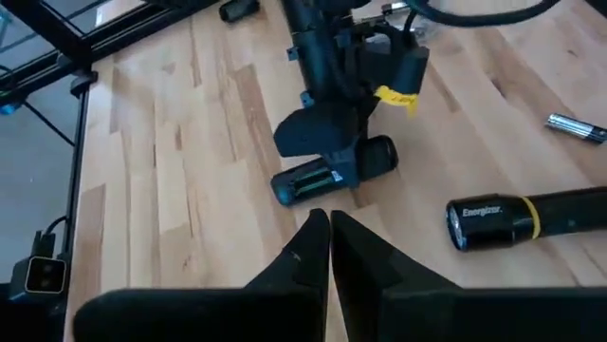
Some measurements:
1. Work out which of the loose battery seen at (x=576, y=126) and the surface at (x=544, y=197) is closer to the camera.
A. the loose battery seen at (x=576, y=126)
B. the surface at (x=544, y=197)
B.
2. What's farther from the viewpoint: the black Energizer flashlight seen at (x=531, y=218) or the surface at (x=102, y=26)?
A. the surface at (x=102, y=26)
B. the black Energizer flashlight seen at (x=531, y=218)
A.
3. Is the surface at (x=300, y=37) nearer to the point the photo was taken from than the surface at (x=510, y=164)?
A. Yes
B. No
A.
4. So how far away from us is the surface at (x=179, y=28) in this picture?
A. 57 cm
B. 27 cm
A.
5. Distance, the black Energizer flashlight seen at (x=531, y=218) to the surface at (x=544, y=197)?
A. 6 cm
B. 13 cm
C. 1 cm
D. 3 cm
D.
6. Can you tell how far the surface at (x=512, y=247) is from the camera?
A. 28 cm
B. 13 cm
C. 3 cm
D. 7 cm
A.
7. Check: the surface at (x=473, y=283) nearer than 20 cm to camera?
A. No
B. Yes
A.
